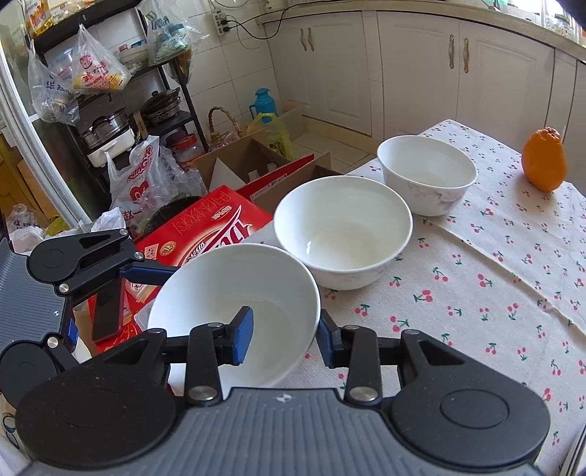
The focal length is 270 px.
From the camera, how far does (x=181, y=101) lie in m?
1.26

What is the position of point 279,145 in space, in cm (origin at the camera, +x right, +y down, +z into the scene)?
(-1.7, -49.7, 121.7)

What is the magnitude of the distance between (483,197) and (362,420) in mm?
342

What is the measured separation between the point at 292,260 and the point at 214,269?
0.06 m

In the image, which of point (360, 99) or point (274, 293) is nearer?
point (274, 293)

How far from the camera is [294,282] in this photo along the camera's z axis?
16.5cm

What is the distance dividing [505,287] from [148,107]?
1490 millimetres

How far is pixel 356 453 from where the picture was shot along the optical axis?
36mm

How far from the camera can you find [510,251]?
0.708ft

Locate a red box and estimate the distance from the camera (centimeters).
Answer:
(208, 227), 54.6 centimeters

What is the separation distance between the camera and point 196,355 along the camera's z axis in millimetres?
76

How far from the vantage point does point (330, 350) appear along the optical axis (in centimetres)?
10.1

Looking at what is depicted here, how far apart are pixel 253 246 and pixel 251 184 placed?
1.928 ft

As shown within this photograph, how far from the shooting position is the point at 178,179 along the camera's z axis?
38.82 inches

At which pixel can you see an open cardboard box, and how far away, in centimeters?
[242, 164], 103.0 centimeters

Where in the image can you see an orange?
[544, 159]

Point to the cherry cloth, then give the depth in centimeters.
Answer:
(495, 278), 20.1 centimeters

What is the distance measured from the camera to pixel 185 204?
3.049 ft

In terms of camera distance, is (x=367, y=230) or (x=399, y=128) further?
(x=399, y=128)

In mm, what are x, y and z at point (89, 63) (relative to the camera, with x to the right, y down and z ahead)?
(-742, -722, 651)

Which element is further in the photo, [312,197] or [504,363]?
[312,197]
